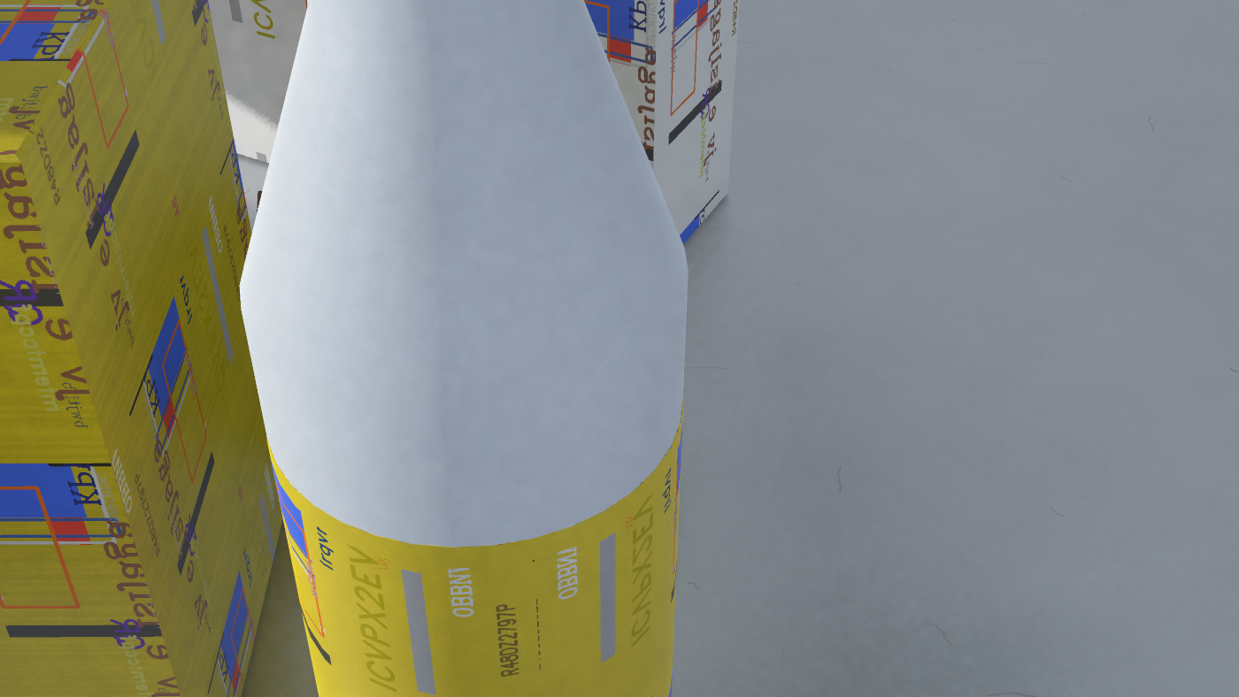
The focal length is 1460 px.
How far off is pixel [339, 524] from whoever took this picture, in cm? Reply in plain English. Seen from the camera, pixel [339, 524] lies at a depth of 19.2 centimetres.
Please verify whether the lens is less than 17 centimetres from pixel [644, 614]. No.
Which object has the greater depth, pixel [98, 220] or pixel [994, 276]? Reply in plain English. Between pixel [98, 220] and pixel [994, 276], the object deeper in the scene is pixel [994, 276].
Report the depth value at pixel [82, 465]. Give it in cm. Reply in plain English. Pixel [82, 465] lies at roughly 22.9 centimetres from the camera.
